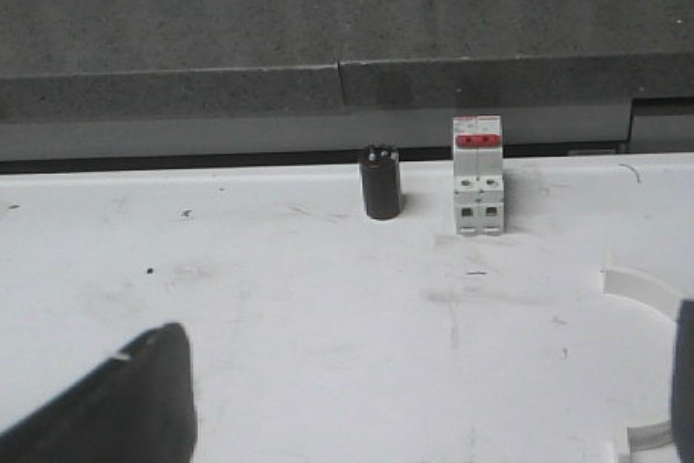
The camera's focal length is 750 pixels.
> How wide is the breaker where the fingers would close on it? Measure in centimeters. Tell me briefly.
Something like 3.4 centimeters.
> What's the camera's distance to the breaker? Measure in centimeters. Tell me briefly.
About 52.8 centimeters.
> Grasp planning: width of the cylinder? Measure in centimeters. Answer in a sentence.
It measures about 2.8 centimeters.
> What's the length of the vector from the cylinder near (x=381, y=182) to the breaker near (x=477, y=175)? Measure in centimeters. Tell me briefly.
About 7.1 centimeters, straight-line.
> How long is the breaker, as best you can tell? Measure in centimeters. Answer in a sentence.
It's about 8.4 centimeters long.
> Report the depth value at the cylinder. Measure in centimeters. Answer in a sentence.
I'd say 54.7 centimeters.
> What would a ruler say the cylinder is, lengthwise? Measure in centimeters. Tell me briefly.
Maybe 5.7 centimeters.
